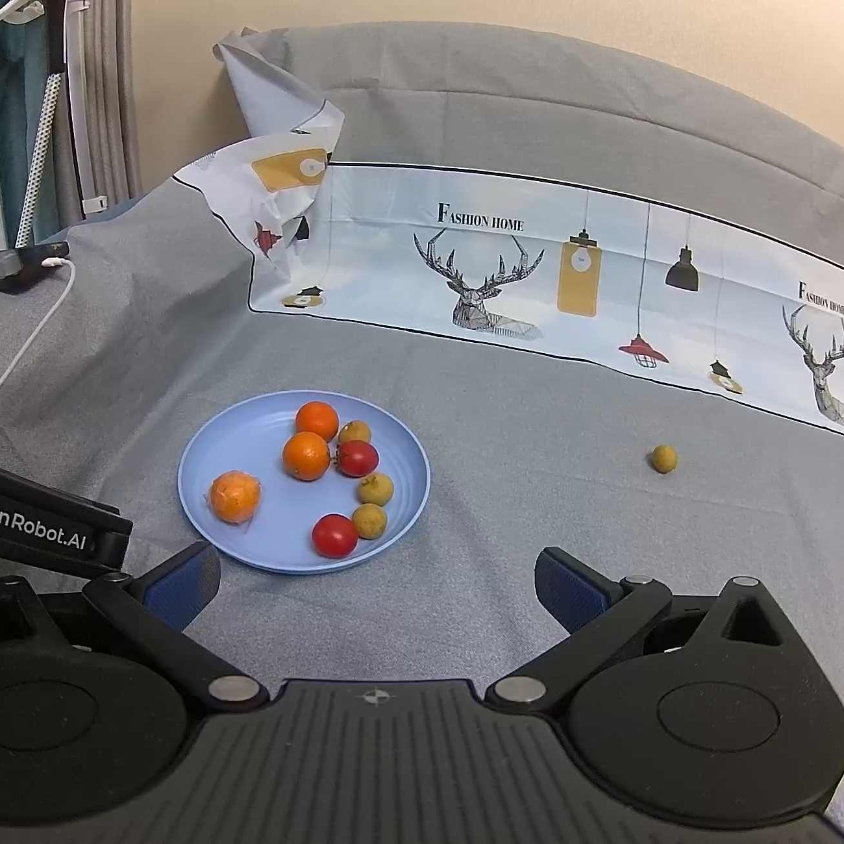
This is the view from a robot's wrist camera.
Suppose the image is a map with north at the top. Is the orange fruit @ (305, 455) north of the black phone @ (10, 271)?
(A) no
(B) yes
A
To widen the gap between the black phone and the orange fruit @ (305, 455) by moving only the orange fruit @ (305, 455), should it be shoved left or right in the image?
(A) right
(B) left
A
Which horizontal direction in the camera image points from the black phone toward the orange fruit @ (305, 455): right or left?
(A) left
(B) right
B
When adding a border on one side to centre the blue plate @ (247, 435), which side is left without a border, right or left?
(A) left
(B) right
B
